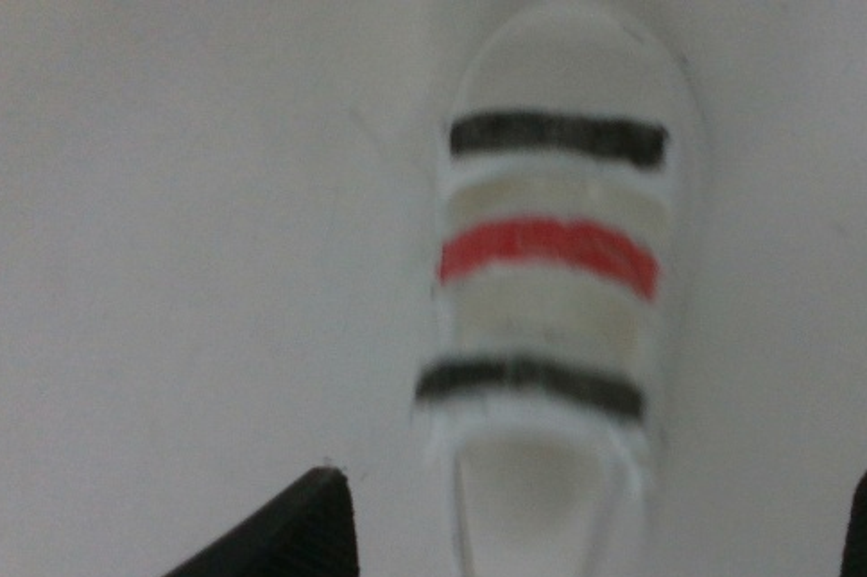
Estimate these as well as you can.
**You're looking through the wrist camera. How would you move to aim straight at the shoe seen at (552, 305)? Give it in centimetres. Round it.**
left 1 cm; up 2 cm

